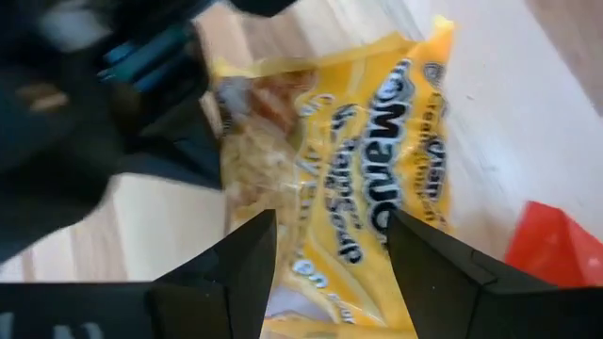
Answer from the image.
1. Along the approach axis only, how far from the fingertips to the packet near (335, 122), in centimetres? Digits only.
2.5
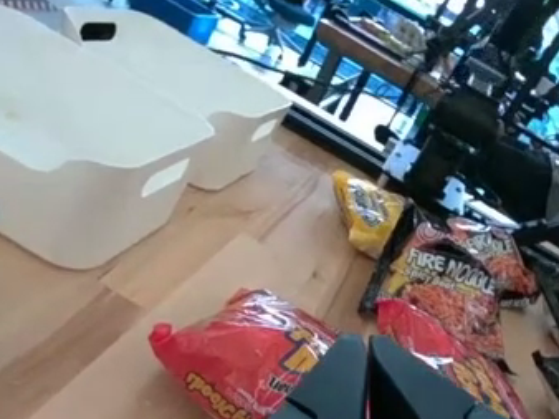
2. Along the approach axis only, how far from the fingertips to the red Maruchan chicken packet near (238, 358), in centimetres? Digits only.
14.5
